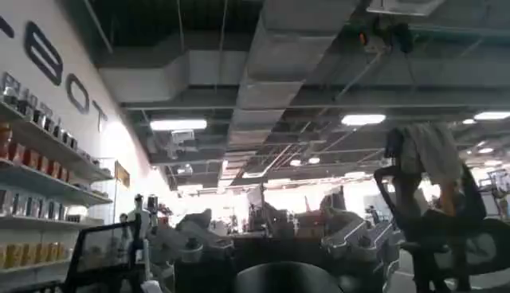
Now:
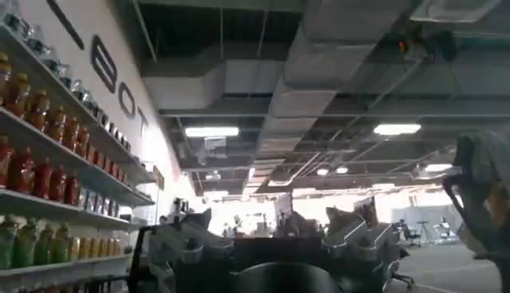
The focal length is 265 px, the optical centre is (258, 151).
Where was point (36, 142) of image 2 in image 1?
out of view
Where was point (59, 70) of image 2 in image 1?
out of view
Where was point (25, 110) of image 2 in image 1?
out of view
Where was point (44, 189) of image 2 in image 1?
out of view
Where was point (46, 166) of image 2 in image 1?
out of view
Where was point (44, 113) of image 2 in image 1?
out of view
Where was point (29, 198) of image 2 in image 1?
out of view
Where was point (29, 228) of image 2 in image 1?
out of view
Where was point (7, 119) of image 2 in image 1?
out of view
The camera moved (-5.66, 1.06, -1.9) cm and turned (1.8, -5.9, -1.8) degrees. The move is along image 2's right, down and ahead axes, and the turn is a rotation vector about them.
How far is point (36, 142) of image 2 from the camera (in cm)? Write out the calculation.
Match in image 1: out of view, so can't triangulate
Depth ≈ 107.1 cm
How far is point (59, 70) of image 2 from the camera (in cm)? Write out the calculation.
Match in image 1: out of view, so can't triangulate
Depth ≈ 121.2 cm
